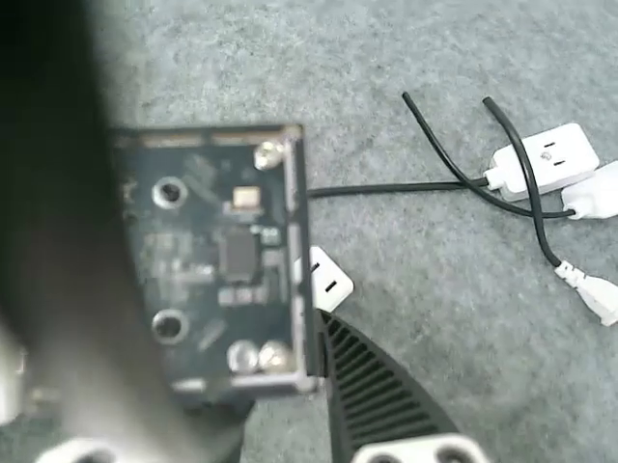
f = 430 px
**Question:** From this vantage point, how far off is point (238,299)? Roughly is fine.
**Answer:** 96 millimeters

**Question:** Where along the depth axis is point (558,371), counting from the camera? Roughly is fine.
**Answer:** 239 millimeters

**Question:** How far away from the viewer does point (549,329) sit? Roughly is fine.
**Answer:** 244 millimeters

**Question:** depth of point (113,111)
Roughly is fine.
**Answer:** 242 millimeters

**Question:** Point (570,411) closer than 100 millimeters to the lens? Write 1 for yes and 0 for no.
**Answer:** 0

**Question:** Depth to point (414,403), please. Roughly is fine.
**Answer:** 86 millimeters

**Question:** How far away does point (241,284) sit from the point where this was shot? Roughly is fine.
**Answer:** 97 millimeters

**Question:** I want to know how far point (570,411) is from point (241,284). Roughly is fine.
**Answer:** 222 millimeters

